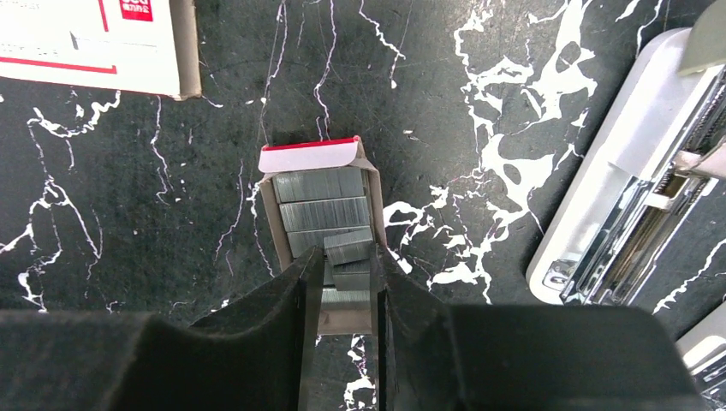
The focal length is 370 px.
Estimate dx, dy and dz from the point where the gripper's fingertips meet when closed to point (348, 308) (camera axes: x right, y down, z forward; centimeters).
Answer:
(0.1, 2.6, 1.5)

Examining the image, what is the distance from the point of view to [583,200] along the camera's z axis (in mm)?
135

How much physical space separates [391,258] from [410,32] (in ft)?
0.248

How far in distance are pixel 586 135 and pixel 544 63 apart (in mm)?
31

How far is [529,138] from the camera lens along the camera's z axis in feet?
0.442

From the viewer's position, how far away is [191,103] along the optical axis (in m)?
0.139

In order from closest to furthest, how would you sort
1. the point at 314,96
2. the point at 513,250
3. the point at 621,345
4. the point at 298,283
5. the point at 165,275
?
the point at 621,345 → the point at 298,283 → the point at 314,96 → the point at 513,250 → the point at 165,275

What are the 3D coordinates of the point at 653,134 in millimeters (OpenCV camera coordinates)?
(87, -23, 110)

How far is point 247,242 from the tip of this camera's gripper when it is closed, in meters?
0.046

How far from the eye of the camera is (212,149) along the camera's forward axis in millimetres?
146

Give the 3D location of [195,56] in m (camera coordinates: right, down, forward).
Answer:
(-0.059, -0.054, 0.130)

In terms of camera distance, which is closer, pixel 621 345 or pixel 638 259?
pixel 621 345

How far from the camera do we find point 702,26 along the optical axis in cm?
9.6

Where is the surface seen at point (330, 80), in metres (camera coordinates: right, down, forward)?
(-0.012, -0.046, 0.132)

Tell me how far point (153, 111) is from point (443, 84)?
10.9cm

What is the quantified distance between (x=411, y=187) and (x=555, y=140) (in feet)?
0.180

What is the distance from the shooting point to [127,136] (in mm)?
147

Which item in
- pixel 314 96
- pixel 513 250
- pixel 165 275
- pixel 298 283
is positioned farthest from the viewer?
pixel 165 275

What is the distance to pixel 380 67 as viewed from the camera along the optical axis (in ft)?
0.421

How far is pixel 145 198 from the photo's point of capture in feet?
0.519

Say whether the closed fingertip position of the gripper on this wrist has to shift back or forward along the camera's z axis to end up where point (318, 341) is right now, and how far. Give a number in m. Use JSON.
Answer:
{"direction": "forward", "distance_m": 0.037}

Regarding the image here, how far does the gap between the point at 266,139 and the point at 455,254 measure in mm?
90

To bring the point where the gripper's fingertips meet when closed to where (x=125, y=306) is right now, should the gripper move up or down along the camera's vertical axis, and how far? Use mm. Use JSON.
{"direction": "down", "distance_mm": 31}

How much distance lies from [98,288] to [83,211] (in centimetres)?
4.3

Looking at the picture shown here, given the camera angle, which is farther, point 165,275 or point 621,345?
point 165,275

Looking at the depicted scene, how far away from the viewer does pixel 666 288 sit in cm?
15.7

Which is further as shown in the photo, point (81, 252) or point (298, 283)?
point (81, 252)
